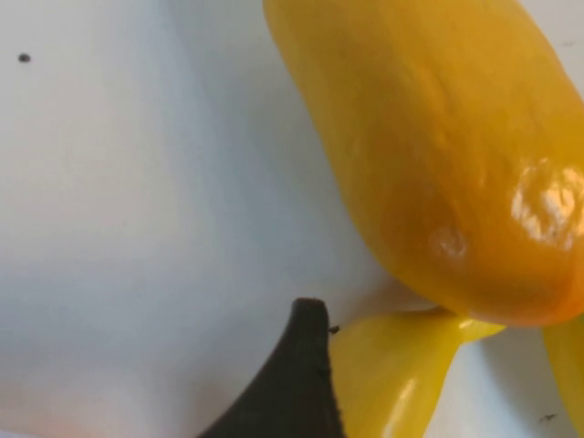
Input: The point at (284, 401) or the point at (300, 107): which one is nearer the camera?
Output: point at (284, 401)
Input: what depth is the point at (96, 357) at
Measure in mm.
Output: 162
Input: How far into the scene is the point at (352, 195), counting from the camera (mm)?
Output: 143
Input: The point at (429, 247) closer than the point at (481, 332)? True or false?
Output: true
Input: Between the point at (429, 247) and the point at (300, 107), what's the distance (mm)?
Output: 69
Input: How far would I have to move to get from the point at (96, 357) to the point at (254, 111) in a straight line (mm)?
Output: 87
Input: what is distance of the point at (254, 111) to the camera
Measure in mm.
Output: 172
